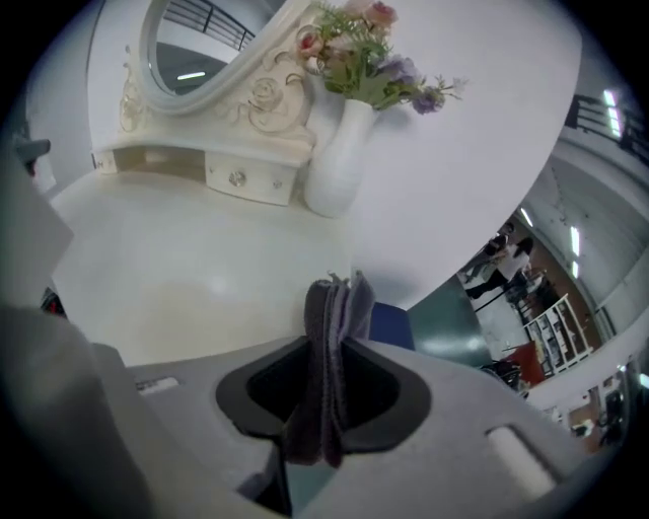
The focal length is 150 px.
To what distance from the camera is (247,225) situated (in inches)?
8.29

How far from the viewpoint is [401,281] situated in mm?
560

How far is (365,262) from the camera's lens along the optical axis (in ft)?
1.651

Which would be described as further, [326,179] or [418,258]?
[418,258]

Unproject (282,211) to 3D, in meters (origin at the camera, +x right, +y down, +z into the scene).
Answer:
(-0.075, -0.085, 0.258)

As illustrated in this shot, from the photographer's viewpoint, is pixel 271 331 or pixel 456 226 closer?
pixel 271 331

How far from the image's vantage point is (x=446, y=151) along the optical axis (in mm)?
256

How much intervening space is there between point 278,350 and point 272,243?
15.1 centimetres

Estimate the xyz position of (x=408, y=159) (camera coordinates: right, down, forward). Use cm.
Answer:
(18.9, -22.8, 28.8)

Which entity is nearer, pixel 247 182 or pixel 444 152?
pixel 247 182

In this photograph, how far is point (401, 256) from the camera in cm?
47.9

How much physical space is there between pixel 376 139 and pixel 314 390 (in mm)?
403

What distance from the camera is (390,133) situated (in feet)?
0.835

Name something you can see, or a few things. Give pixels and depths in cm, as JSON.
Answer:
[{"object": "low drawer shelf", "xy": [238, 173], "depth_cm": 21.3}, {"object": "folded dark grey cloth", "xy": [335, 315], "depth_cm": 10.2}]

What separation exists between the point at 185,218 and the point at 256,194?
122 mm

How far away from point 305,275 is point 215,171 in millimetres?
248

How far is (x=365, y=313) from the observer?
0.113 metres

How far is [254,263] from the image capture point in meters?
0.174
